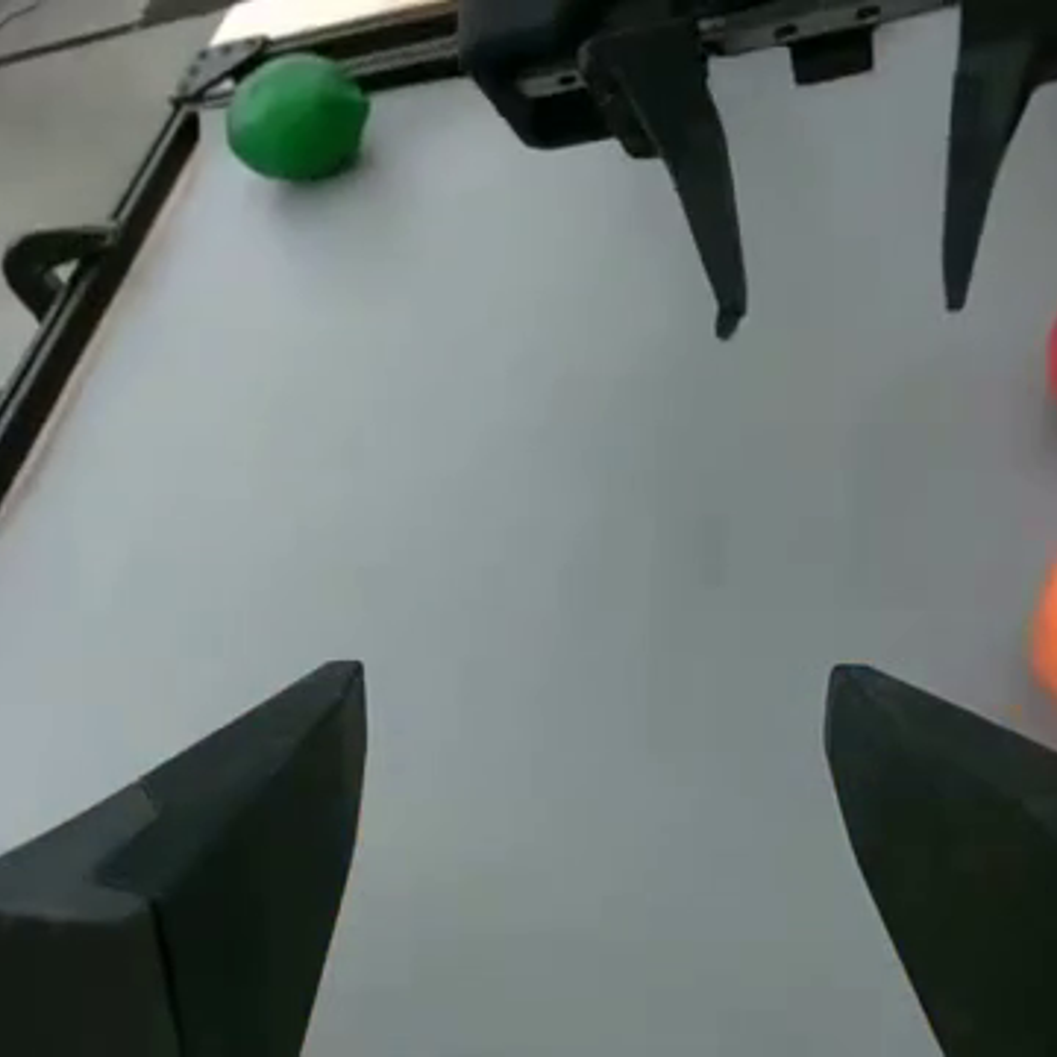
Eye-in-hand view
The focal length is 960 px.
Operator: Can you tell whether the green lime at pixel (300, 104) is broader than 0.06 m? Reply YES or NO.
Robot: YES
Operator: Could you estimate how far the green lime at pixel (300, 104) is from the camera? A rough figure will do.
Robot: Maybe 23 in.
